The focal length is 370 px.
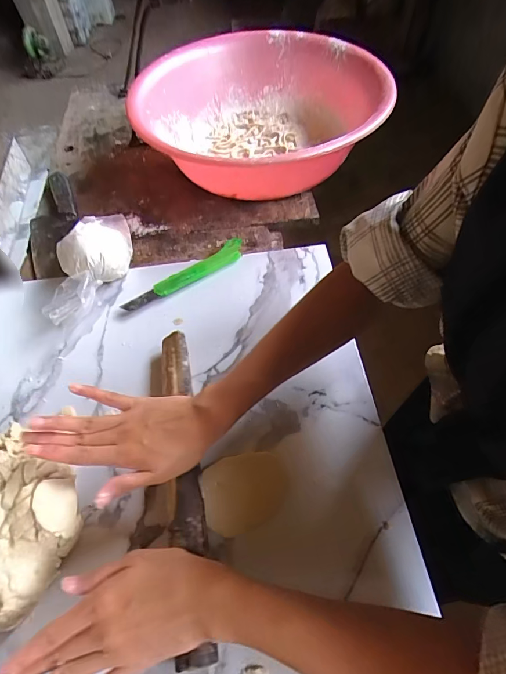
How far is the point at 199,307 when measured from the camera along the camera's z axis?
1.610ft

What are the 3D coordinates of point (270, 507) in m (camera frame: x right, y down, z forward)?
(0.018, 0.169, 0.367)

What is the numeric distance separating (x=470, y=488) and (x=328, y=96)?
0.699 meters

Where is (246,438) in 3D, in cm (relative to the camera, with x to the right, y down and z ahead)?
(-0.7, 10.9, 40.0)

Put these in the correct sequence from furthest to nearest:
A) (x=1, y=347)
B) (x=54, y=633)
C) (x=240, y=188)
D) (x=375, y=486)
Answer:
1. (x=240, y=188)
2. (x=1, y=347)
3. (x=375, y=486)
4. (x=54, y=633)

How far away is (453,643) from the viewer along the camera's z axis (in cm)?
23.7

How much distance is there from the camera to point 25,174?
201.1cm

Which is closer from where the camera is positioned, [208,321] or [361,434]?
[361,434]

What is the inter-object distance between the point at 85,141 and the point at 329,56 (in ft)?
1.627

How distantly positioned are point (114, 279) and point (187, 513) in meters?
0.330

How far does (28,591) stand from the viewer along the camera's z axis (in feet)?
1.025

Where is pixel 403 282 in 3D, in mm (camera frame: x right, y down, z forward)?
(124, -44, 304)

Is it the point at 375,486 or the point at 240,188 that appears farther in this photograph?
the point at 240,188

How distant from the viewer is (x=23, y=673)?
0.264m

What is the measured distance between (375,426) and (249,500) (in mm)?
155

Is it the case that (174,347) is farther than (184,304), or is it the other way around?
(184,304)

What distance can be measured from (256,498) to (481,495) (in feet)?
0.797

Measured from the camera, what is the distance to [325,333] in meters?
0.350

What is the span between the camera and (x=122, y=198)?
654mm

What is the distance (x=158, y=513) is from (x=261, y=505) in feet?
0.335

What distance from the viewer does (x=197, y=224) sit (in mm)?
596

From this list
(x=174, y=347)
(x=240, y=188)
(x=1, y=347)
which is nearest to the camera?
(x=174, y=347)

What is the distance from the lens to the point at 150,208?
641mm
